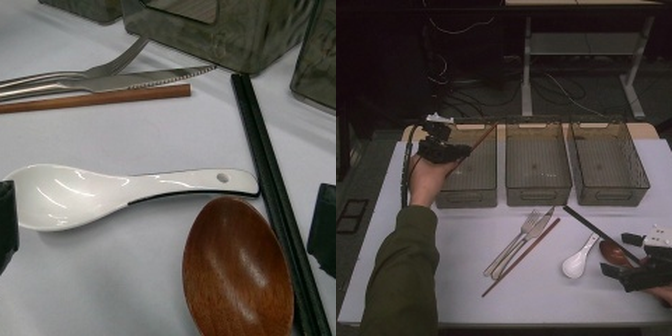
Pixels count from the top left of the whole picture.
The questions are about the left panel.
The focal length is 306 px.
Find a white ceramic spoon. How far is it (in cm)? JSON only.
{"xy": [115, 192], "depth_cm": 15.7}
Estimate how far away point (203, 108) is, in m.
0.21
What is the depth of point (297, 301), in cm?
12.1
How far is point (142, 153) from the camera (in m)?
0.19
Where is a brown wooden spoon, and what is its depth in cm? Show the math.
Pixel: (238, 269)
Edge pixels: (182, 266), (286, 266)
Apparent size = 286 - 182 = 104 px
Physical size ≈ 4.1 cm
Distance from the camera = focal length × physical size / apparent size = 306 × 4.1 / 104 = 12.1 cm
